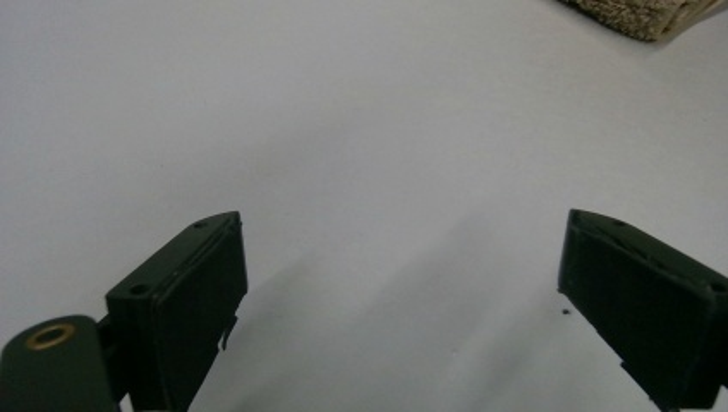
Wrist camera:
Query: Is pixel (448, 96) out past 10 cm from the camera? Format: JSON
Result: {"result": true}
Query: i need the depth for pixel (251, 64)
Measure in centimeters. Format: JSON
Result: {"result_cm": 16.5}
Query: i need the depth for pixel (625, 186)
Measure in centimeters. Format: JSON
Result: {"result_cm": 14.1}
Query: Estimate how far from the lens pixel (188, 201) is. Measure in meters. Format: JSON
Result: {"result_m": 0.125}
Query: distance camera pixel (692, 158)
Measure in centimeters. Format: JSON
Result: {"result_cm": 15.2}
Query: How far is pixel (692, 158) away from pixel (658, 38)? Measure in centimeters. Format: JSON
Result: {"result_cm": 8.7}
